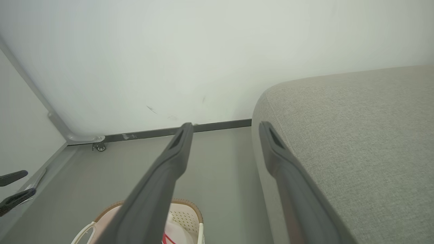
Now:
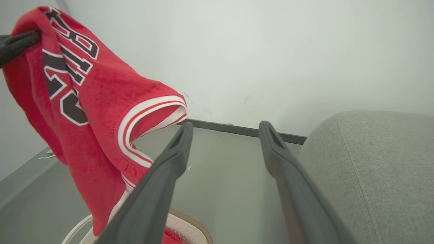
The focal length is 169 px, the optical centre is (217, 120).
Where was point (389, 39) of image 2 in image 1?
[290, 31]
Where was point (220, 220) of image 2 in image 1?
[204, 203]
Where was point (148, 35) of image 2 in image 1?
[100, 60]
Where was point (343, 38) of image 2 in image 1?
[260, 36]
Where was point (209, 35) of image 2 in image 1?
[157, 51]
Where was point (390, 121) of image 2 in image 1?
[295, 86]
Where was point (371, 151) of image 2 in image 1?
[283, 106]
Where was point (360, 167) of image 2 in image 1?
[278, 117]
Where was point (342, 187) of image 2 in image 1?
hidden
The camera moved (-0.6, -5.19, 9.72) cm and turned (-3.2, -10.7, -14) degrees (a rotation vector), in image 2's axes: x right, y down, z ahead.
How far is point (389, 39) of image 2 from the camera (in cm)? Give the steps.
Match in image 1: (290, 31)
Lens distortion: too large to triangulate
Depth by eye ≈ 41.0 cm
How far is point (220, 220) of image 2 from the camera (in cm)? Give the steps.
Match in image 1: (204, 203)
Lens distortion: small
With the camera's turn undone = (204, 203) rotated by (3.2, 10.7, 14) degrees = (217, 189)
Disparity in y = 189 - 220 = -31 px
Pixels from centre = 189 - 120 = 69 px
Depth = (focal length × move down - pixels from centre × move ahead) / disparity = (169 × (-5.19) - 69 × 9.72) / (-31) = (-877.11 - 670.68) / (-31) = -1547.79 / (-31) = 49.9 cm
